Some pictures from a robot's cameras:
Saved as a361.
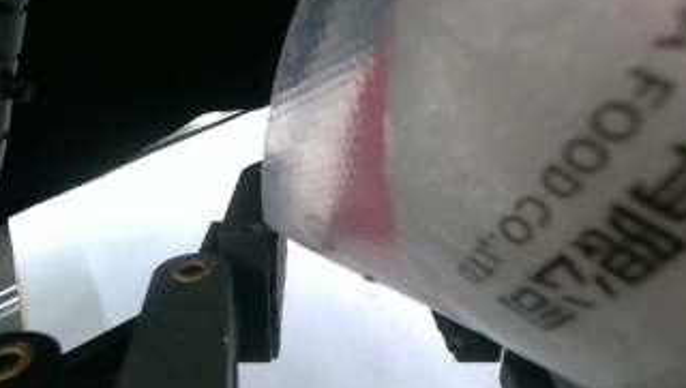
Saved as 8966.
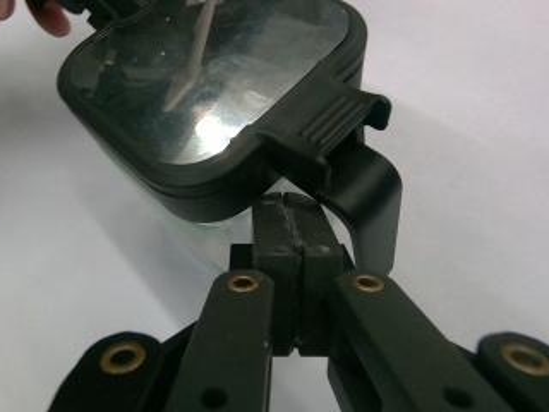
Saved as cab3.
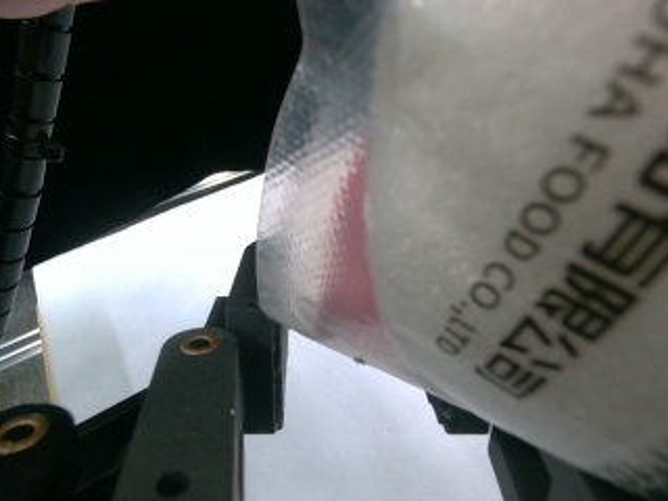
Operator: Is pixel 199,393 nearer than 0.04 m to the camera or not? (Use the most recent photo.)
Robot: no
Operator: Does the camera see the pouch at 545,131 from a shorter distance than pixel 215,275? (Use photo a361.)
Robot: yes
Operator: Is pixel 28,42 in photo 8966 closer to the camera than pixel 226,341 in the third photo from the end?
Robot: no
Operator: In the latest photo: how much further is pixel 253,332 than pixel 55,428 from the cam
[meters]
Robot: 0.024
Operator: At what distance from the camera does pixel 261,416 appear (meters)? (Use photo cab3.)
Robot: 0.087
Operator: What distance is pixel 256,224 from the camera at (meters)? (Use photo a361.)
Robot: 0.086
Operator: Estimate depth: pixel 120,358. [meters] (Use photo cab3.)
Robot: 0.245
